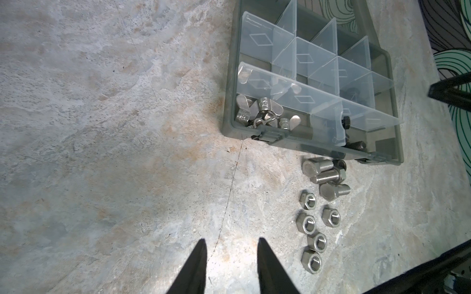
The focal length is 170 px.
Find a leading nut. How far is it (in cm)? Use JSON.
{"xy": [305, 221], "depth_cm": 22.8}
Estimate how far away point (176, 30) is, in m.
0.223
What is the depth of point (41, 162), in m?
0.154
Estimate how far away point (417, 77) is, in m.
0.431
